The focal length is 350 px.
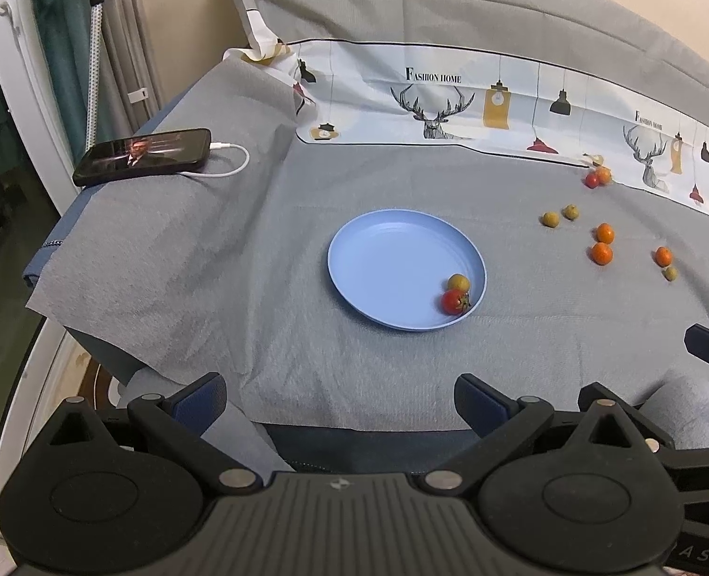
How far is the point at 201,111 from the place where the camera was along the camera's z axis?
15.28 inches

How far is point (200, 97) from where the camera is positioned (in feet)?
1.299

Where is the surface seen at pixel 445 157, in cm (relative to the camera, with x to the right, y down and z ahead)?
(17.2, -24.7, 61.7)

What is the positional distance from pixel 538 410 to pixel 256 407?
29.7cm

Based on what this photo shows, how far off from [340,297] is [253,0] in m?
0.563

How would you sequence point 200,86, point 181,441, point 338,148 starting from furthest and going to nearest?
1. point 338,148
2. point 200,86
3. point 181,441

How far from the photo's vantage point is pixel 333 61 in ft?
2.016

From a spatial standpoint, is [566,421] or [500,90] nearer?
[566,421]

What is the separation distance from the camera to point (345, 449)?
327 mm

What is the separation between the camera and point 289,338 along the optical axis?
0.371 metres

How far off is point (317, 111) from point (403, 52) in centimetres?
22.6

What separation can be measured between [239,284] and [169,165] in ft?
0.513

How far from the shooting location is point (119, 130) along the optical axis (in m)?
0.694

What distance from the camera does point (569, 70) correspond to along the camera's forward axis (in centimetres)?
57.3

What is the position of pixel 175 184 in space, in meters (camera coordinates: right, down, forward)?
(-0.176, -0.103, 0.305)

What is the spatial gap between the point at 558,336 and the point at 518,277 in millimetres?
100

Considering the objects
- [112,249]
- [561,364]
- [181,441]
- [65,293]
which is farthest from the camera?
[561,364]

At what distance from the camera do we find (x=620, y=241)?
1.635 ft

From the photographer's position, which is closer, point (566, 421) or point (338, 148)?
point (566, 421)

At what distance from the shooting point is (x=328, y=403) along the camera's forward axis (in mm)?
334

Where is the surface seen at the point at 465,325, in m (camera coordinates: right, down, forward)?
(0.129, 0.043, 0.390)

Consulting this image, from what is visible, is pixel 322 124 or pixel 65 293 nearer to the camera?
pixel 65 293

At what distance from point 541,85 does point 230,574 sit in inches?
34.69
